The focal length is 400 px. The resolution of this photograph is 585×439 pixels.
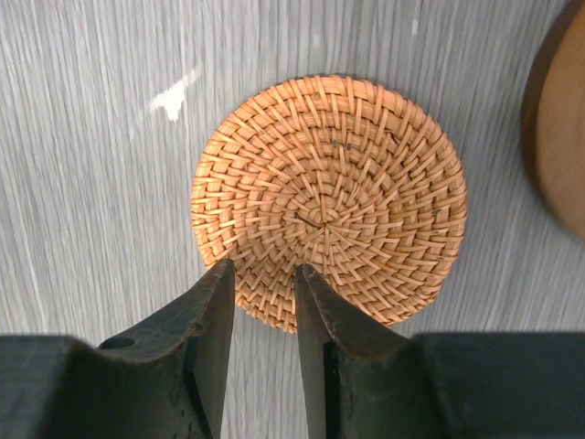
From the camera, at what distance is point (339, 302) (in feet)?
0.342

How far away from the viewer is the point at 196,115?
139 millimetres

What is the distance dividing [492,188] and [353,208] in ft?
0.155

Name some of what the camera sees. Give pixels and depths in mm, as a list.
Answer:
- woven coaster (327,197): 140 mm

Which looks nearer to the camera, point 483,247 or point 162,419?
point 162,419

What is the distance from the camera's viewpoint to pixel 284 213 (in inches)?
5.64

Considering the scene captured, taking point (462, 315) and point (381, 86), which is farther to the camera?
point (462, 315)

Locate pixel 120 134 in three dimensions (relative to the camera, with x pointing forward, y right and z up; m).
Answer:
(0.144, -0.064, 0.032)

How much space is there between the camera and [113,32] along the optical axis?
13.2 cm

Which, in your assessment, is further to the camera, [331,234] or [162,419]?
[331,234]

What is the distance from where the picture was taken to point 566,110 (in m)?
0.118

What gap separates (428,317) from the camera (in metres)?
0.158

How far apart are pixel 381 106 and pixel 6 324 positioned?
0.647 feet

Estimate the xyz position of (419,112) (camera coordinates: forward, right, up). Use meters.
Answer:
(0.127, 0.040, 0.034)

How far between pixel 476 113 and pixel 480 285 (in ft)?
0.208

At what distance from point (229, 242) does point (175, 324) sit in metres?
0.063

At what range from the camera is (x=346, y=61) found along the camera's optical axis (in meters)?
0.128

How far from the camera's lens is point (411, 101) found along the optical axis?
0.127 meters
